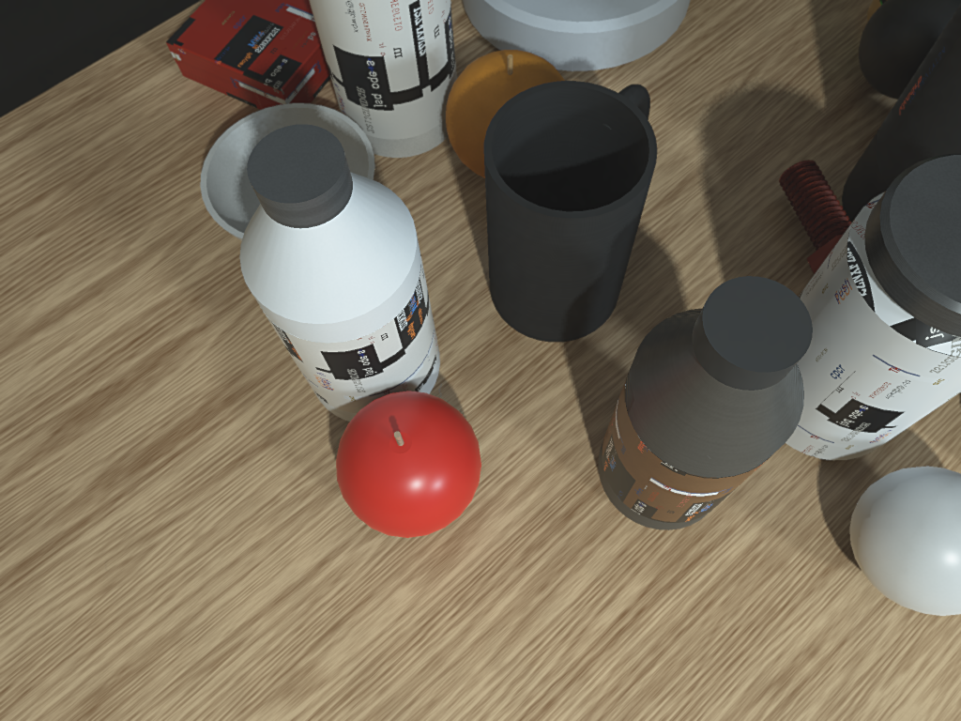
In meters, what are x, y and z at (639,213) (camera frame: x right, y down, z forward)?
(0.063, -0.058, 0.297)

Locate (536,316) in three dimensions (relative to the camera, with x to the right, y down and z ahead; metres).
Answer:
(0.026, -0.020, 0.347)

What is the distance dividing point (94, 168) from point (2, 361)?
4.72 inches

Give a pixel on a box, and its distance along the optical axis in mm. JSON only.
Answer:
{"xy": [253, 51], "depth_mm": 416}

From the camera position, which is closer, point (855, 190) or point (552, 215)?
point (552, 215)

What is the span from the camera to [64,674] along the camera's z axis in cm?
31.2

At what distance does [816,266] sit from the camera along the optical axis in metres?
0.360

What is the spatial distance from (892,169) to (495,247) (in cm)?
18.7

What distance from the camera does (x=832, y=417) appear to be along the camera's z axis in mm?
297

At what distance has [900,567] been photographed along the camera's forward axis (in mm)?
278

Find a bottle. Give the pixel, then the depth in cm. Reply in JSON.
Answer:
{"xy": [706, 403], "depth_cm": 22.5}

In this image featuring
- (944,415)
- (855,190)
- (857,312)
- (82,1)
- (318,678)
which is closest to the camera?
(857,312)

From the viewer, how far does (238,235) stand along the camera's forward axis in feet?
1.192

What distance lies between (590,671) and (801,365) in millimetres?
149

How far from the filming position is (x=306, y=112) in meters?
0.397

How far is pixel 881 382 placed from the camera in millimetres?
262

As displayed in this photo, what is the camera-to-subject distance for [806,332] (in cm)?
20.7

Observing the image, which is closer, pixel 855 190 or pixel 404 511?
pixel 404 511
